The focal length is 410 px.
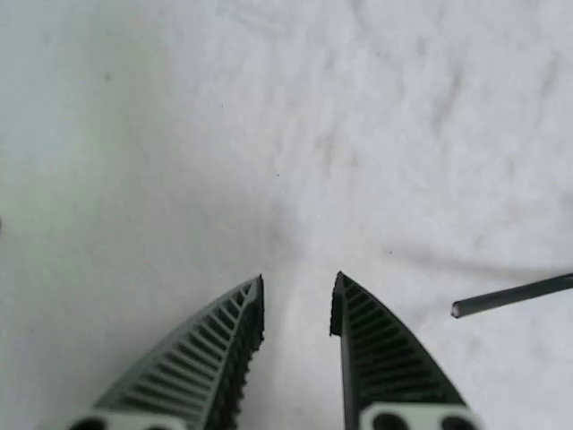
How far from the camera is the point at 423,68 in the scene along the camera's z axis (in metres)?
0.138

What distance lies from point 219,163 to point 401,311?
0.275ft

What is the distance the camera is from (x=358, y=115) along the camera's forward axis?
142 millimetres

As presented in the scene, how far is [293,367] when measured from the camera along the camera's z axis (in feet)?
0.497

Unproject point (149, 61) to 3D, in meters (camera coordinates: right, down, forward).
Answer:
(-0.048, -0.056, 0.153)

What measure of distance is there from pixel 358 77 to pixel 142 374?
113 millimetres

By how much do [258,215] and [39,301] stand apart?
0.321 feet

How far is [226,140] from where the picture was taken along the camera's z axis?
0.492ft

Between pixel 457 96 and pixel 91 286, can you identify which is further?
pixel 91 286

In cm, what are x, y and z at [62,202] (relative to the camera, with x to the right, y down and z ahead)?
(-8.5, -0.3, 16.2)

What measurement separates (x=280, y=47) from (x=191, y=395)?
11.6 cm

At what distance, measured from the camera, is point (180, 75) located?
0.497ft

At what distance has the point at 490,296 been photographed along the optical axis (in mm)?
137

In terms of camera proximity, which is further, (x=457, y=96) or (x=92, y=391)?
(x=92, y=391)

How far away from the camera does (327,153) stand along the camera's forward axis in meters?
0.144

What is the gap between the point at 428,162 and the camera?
5.47 inches

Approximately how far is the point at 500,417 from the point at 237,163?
5.02 inches

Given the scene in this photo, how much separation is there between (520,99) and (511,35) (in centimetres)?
2.1

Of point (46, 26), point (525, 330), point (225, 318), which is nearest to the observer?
point (225, 318)

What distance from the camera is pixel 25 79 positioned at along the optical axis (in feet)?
0.530

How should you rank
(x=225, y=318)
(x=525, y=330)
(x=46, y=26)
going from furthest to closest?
(x=46, y=26) → (x=525, y=330) → (x=225, y=318)

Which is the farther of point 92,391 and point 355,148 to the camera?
point 92,391

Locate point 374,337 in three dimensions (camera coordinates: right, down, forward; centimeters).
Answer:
(2.3, 3.0, 9.6)
